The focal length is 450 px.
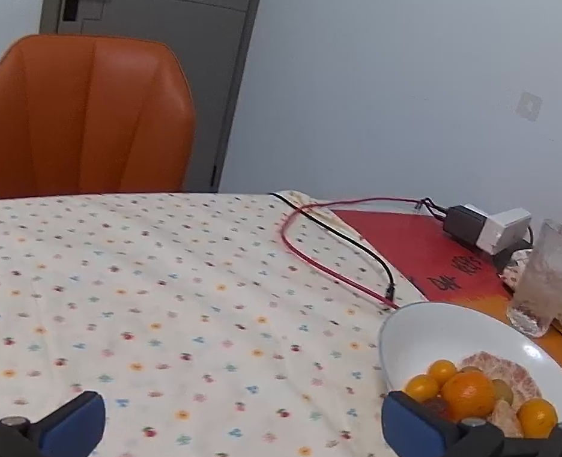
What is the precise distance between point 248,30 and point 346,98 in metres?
0.786

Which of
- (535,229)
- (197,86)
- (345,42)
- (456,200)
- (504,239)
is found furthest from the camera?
(197,86)

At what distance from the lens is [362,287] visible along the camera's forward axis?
17.06 inches

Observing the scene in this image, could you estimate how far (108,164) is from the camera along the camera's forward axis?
95.3 cm

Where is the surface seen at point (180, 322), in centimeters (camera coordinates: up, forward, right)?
(-7.3, 34.1, -7.9)

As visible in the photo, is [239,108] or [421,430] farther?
[239,108]

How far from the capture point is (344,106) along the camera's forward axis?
1.373 metres

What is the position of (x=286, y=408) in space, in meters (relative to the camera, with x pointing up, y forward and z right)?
(-0.121, 0.286, 0.005)

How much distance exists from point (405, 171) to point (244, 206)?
71.1 cm

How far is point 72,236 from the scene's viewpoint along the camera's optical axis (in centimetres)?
41.4

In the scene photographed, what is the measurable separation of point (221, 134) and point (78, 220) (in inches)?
66.46

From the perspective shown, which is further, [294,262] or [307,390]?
[294,262]

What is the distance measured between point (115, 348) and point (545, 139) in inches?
35.23

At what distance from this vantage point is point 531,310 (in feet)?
1.523

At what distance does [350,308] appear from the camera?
1.367ft

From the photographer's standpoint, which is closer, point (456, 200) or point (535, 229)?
point (535, 229)

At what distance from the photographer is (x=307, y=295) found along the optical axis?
1.377 feet

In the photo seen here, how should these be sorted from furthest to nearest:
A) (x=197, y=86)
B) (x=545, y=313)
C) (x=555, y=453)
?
(x=197, y=86)
(x=545, y=313)
(x=555, y=453)

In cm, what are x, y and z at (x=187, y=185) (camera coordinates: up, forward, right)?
(20.9, 210.2, -44.2)

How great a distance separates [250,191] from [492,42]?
122.4 centimetres

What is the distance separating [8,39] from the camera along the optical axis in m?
1.404

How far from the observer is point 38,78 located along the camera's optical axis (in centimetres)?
82.6

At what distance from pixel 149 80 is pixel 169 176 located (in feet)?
0.729
